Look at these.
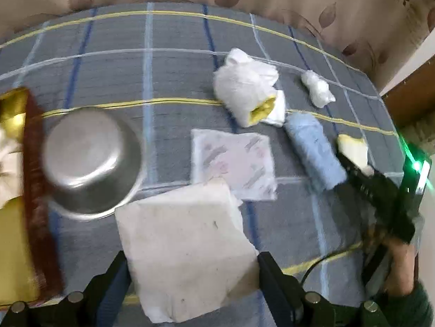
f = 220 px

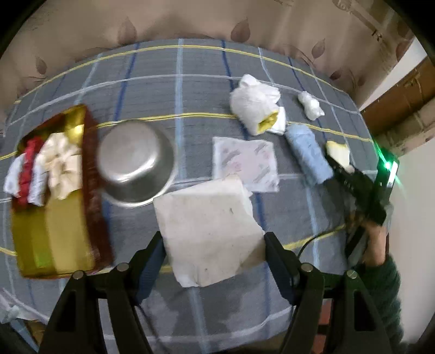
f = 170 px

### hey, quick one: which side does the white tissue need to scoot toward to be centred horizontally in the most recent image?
left

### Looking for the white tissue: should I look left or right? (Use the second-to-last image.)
right

